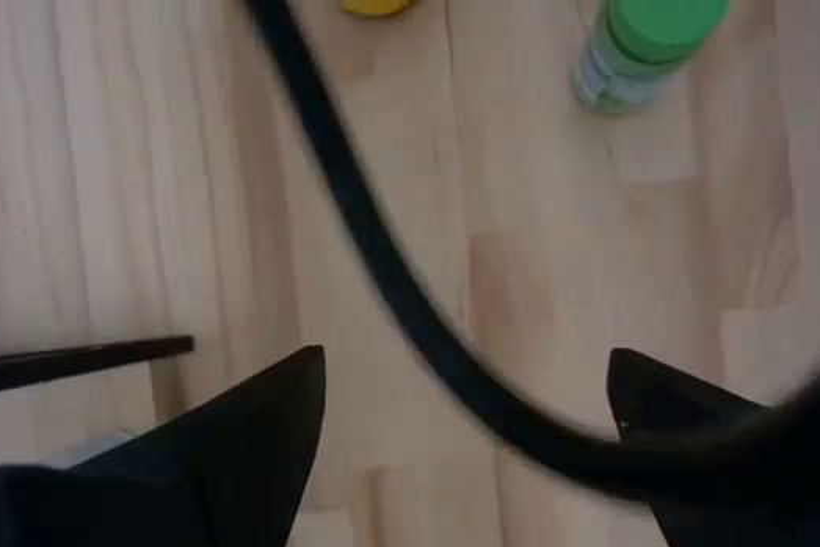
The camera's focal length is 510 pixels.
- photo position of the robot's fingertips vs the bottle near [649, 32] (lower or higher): lower
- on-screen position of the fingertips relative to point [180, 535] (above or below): above
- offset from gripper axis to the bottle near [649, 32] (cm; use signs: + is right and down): +7.9, -8.3
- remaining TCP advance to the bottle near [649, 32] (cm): 13.3
